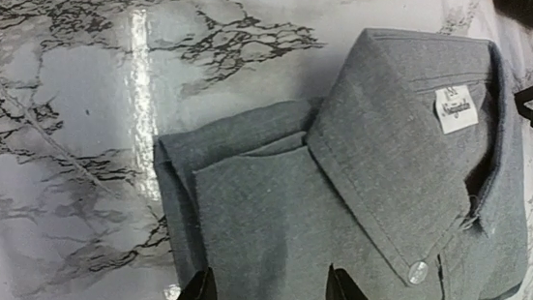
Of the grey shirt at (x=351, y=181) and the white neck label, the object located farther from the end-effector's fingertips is the white neck label.
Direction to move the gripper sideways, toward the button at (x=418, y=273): right.
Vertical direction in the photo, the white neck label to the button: down.
